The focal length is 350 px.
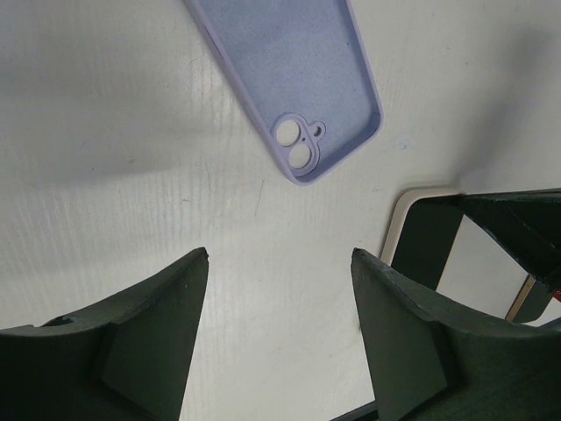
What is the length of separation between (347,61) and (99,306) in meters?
0.185

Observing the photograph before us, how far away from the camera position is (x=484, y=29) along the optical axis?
0.239 meters

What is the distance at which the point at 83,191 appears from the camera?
0.172 metres

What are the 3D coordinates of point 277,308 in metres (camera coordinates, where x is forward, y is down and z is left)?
(0.266, 0.071, 0.004)

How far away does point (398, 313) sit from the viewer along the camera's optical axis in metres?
0.089

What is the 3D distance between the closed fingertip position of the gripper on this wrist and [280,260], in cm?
9.8

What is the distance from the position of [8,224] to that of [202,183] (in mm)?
95

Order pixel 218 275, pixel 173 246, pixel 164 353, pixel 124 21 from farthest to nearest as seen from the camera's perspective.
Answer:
1. pixel 218 275
2. pixel 173 246
3. pixel 124 21
4. pixel 164 353

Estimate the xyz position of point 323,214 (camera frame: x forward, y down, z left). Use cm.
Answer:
(24.6, -0.1, -3.0)

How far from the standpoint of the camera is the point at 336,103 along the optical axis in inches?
8.32

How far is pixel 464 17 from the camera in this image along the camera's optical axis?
22.7cm

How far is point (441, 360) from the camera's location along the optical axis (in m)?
0.065

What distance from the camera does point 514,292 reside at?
0.436 metres

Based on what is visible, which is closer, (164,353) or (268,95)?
(164,353)

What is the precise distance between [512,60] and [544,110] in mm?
78

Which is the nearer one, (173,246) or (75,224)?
(75,224)

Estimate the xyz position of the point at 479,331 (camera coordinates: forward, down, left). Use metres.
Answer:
(0.061, 0.021, -0.035)

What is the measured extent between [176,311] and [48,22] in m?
0.130

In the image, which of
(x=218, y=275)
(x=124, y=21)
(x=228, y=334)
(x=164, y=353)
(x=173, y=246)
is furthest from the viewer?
(x=228, y=334)

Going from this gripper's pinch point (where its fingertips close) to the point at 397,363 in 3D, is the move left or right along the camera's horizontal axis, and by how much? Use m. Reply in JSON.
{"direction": "right", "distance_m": 0.032}

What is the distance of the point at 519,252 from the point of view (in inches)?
10.27

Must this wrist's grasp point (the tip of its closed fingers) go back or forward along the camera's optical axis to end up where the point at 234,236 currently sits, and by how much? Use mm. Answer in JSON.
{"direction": "forward", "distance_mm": 72}

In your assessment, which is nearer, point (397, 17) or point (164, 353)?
point (164, 353)

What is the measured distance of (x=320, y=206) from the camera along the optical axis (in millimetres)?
242

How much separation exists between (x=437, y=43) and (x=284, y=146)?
12.7 centimetres

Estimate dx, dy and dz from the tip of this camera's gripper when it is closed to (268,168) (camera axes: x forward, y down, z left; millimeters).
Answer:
(62, -46, 7)

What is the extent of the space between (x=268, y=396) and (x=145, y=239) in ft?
0.646
